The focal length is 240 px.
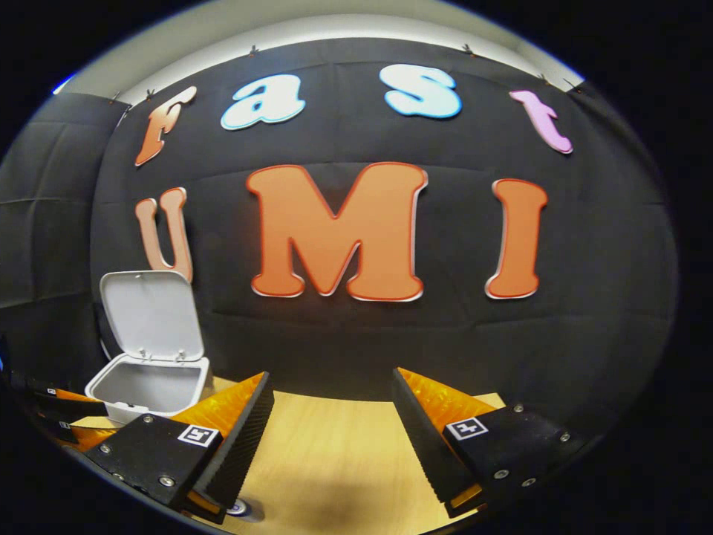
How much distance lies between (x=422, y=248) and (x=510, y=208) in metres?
0.230

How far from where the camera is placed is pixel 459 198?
0.427m

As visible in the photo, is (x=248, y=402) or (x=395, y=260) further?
(x=395, y=260)

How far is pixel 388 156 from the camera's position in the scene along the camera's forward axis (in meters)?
0.428

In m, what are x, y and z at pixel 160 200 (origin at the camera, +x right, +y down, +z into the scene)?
(-0.552, -0.232, 0.488)

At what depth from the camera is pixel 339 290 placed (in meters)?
0.480

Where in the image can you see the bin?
(147,383)

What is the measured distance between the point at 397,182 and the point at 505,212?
0.241 m

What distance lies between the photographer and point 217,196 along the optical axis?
47.0cm

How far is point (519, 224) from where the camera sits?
0.420m

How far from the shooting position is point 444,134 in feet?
1.344

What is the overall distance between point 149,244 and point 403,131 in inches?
30.12

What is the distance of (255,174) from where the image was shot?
0.440 m

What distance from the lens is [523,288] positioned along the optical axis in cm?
44.0

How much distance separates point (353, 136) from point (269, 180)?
0.667 feet

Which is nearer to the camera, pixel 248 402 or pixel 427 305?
pixel 248 402

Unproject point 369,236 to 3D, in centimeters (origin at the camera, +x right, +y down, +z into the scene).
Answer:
(2.6, -6.6, 45.2)
